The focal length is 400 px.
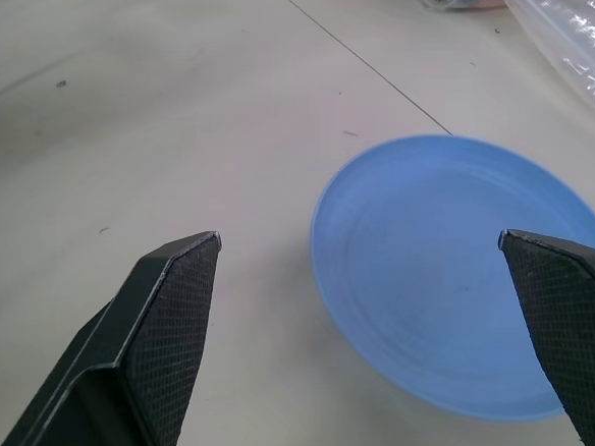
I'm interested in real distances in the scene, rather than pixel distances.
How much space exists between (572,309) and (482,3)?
0.477 metres

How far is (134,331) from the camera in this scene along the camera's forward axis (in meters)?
0.062

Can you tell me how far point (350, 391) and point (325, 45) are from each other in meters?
0.333

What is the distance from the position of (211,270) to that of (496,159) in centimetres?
26.7

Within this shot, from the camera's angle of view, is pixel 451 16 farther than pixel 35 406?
Yes

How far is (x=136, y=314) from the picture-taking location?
0.211 ft

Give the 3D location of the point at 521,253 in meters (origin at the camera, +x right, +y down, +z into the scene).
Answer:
(0.052, 0.007, 0.093)

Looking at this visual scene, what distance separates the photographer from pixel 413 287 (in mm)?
247

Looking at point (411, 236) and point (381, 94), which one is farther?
point (381, 94)

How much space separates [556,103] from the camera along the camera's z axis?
0.373 m

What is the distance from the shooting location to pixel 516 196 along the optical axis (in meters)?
0.289

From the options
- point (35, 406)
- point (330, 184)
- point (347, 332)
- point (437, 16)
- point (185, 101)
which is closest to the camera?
point (35, 406)

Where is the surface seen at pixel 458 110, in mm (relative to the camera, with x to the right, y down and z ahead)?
(147, -103, 362)

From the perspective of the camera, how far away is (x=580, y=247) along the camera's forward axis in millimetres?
80

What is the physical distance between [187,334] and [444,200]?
0.251 m

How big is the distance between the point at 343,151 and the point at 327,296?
133 mm

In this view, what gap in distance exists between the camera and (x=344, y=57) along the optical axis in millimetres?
399

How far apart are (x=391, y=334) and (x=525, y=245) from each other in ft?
0.487

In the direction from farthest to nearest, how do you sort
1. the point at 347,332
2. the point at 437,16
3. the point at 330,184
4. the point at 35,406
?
the point at 437,16 → the point at 330,184 → the point at 347,332 → the point at 35,406

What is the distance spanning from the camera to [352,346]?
22.8cm

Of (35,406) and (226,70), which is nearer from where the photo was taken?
(35,406)

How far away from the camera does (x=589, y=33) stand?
40.0cm

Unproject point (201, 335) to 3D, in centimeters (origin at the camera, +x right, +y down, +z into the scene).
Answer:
(-2.1, 2.5, 8.8)
